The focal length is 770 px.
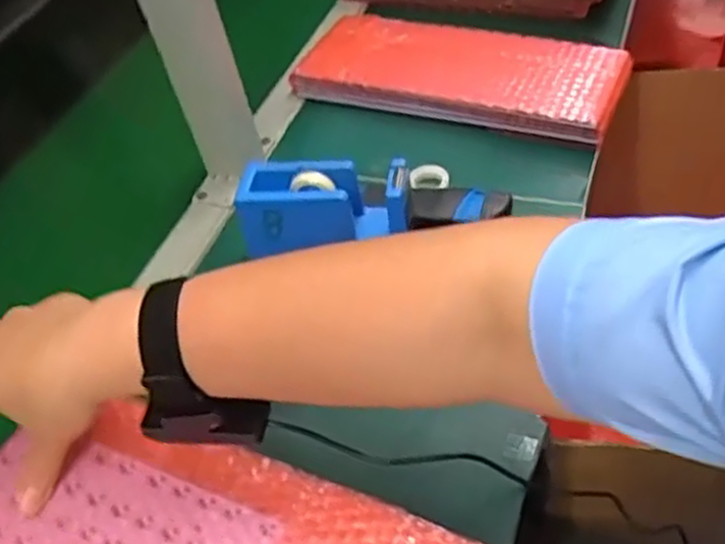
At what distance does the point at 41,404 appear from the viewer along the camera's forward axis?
43.6 centimetres

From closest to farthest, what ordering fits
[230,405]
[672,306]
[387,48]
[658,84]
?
[672,306], [230,405], [387,48], [658,84]

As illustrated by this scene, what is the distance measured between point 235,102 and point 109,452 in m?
0.322

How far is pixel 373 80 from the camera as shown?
29.48 inches

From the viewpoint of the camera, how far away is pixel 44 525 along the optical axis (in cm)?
48.1

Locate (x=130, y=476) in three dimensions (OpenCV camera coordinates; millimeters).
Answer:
(-141, 125, 491)

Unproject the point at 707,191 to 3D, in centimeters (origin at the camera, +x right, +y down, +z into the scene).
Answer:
(50.1, -11.8, 108.8)

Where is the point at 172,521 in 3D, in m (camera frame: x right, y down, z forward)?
(-0.111, 0.146, 0.467)

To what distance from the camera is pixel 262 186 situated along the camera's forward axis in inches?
23.41

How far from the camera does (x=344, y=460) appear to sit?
474mm

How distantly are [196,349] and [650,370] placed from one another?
224 mm

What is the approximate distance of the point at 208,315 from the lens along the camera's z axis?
0.396 meters

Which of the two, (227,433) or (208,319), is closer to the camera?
(208,319)

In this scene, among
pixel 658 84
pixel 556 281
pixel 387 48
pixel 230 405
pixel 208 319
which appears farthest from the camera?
pixel 658 84

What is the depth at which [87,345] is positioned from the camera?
41.9cm

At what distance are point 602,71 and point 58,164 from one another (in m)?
0.806

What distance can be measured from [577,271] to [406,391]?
0.382ft

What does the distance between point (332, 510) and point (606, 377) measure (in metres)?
0.206

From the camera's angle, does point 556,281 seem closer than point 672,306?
No

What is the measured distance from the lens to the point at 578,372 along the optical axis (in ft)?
1.050

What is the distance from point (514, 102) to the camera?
2.270 feet

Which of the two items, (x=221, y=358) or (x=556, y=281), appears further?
(x=221, y=358)

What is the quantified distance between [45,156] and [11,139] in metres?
0.048
